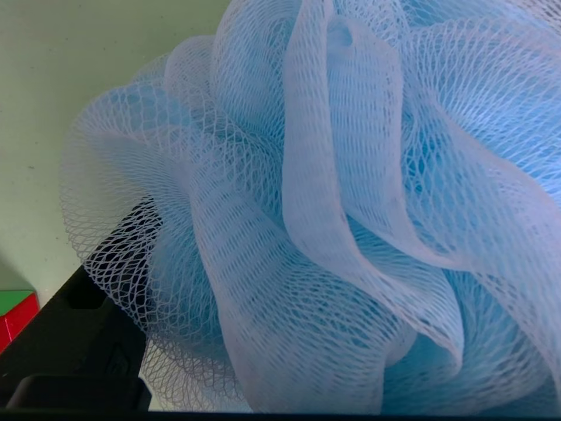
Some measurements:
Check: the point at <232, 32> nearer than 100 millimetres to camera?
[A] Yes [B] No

[A] Yes

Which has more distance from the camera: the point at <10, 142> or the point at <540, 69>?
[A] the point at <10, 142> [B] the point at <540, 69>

[A] the point at <10, 142>

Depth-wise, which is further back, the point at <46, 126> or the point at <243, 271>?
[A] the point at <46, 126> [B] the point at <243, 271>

[A] the point at <46, 126>

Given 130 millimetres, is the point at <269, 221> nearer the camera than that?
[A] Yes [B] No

[A] Yes

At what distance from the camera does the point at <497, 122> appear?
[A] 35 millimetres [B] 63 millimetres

[B] 63 millimetres

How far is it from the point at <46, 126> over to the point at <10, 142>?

14 millimetres

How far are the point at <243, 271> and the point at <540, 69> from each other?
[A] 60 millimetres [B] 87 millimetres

[A] 60 millimetres

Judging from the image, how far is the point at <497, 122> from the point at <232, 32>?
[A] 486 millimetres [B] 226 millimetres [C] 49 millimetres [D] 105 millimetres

[C] 49 millimetres

